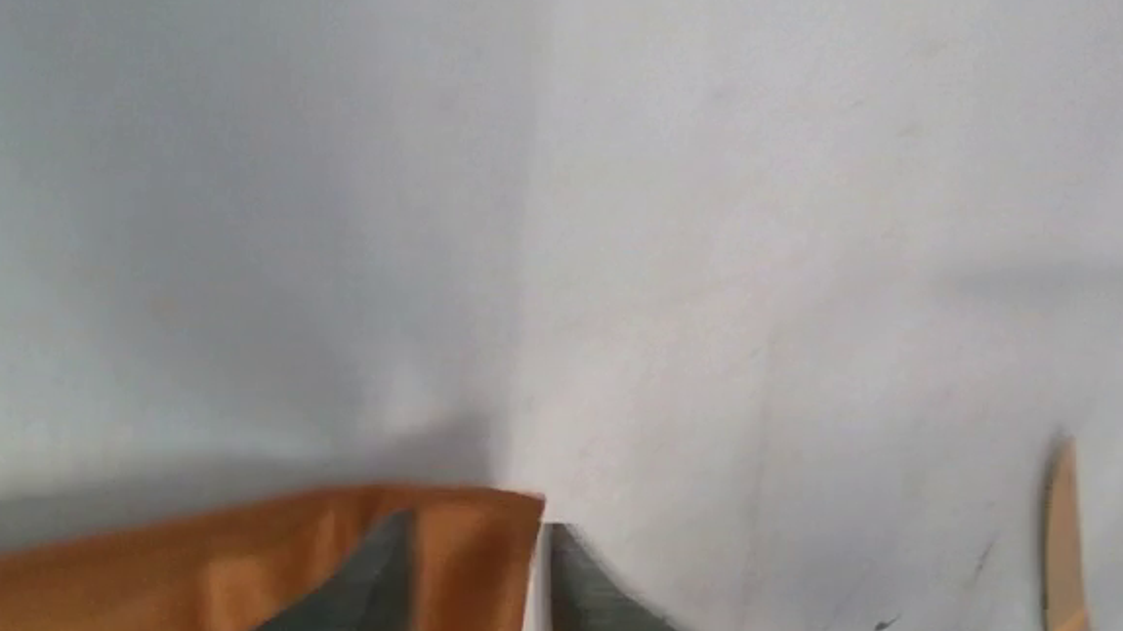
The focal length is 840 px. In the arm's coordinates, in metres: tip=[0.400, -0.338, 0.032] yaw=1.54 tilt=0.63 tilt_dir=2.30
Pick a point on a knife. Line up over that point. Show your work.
Knife: pixel (1063, 553)
Spot straight below the gripper: (433, 503)
Error right in the picture ≈ 0.259 m
Error up in the picture ≈ -0.095 m
Picture right, in the arm's axes = (cos(yaw), sin(yaw)) = (cos(1.54), sin(1.54)) = (0.031, 1.000)
Picture up, in the arm's axes = (-sin(yaw), cos(yaw)) = (-1.000, 0.031)
Move = error right × picture right + error up × picture up = 0.259 × (0.031, 1.000) + (-0.095) × (-1.000, 0.031) = (0.103, 0.256) m
New position = tip + move = (0.400, -0.338) + (0.103, 0.256) = (0.503, -0.082) m
Distance to move = √(0.103² + 0.256²) = 0.276 m
Lined up already (within 0.02 m)? 0.276 ≥ 0.02, so no
